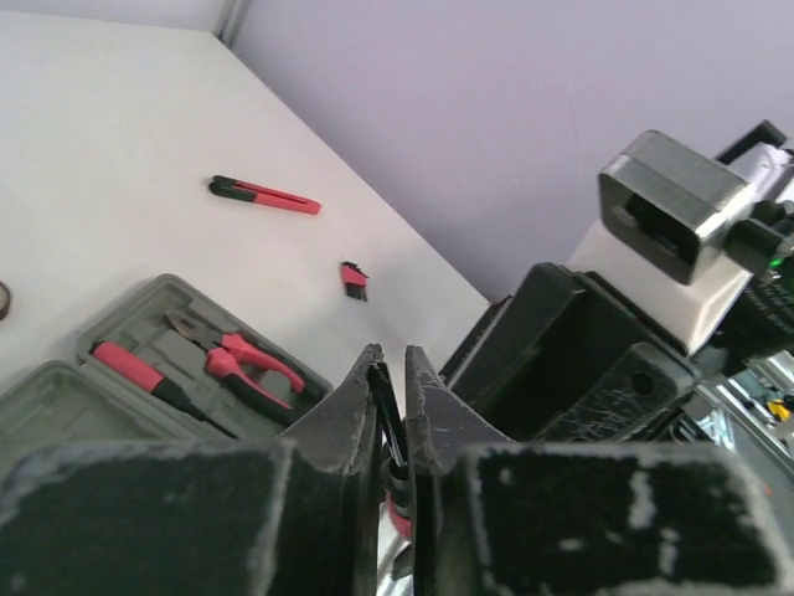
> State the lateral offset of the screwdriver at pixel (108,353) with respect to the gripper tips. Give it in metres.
Left 0.226m
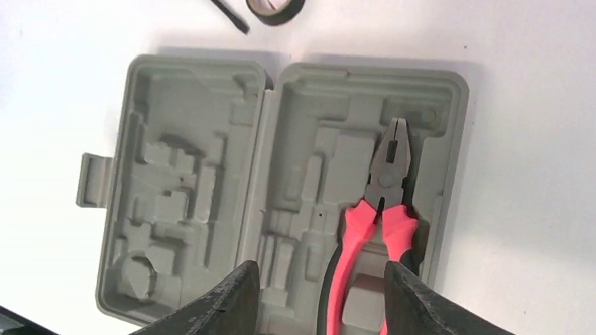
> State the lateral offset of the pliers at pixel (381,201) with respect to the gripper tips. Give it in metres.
Right 0.036m
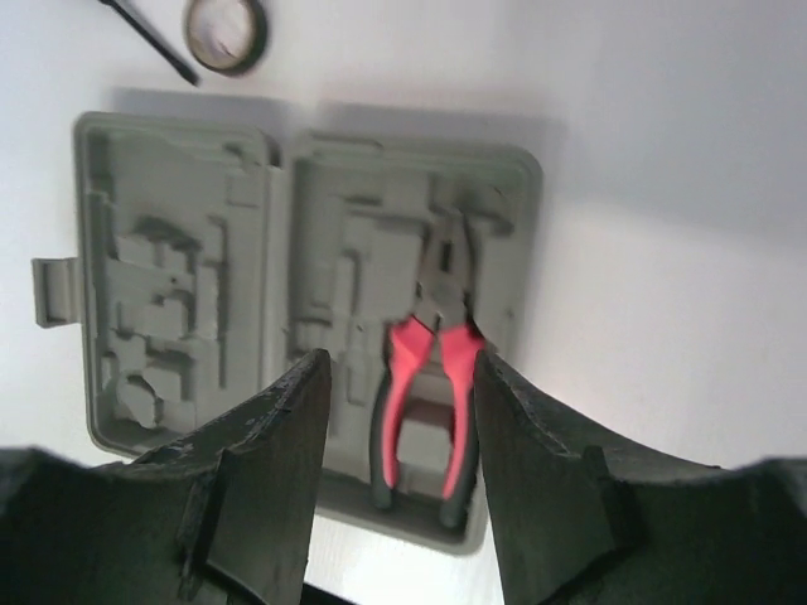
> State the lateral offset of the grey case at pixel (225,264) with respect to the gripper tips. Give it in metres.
Left 0.099m
